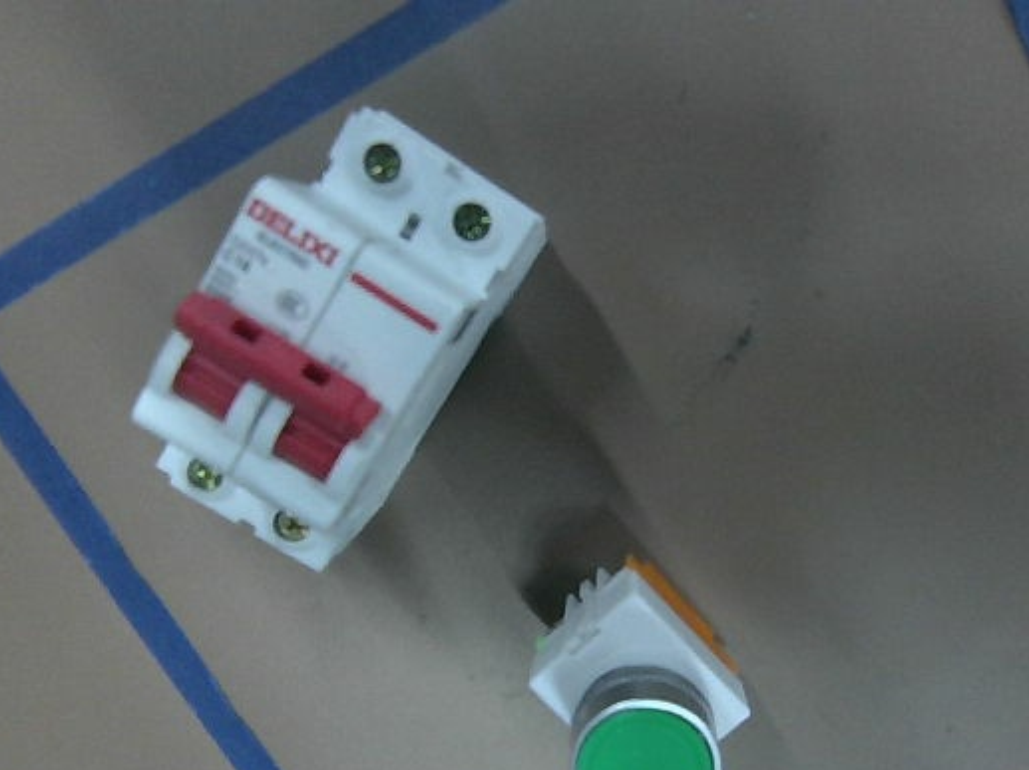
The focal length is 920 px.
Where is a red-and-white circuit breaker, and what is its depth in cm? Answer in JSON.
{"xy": [329, 329], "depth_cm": 13.8}
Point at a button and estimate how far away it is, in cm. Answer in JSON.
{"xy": [641, 705], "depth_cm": 16.5}
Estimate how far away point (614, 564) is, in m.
0.216
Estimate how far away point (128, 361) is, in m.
0.205
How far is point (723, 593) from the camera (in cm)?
21.8
